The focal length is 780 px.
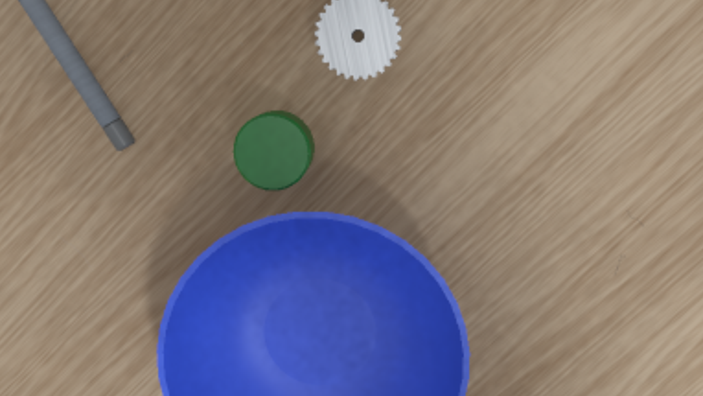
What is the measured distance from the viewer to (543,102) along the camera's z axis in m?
0.39

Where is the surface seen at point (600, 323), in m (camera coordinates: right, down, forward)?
(0.131, 0.066, 0.404)

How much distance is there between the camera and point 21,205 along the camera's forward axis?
404 mm

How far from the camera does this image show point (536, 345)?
40.8 centimetres

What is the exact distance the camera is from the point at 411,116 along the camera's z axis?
0.39m

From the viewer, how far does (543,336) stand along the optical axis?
1.334ft

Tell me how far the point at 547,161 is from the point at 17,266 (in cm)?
27.8

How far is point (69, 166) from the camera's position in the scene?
400mm

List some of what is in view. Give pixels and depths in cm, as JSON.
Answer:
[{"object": "bowl", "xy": [313, 358], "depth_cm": 40.9}, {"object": "cylinder", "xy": [273, 150], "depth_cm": 36.9}, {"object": "gear", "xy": [352, 21], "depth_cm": 36.7}, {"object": "pen", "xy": [52, 32], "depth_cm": 37.8}]

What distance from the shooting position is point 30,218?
405 millimetres

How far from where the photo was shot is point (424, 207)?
0.40m

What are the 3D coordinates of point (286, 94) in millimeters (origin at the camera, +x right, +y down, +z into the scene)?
(-32, -51, 390)
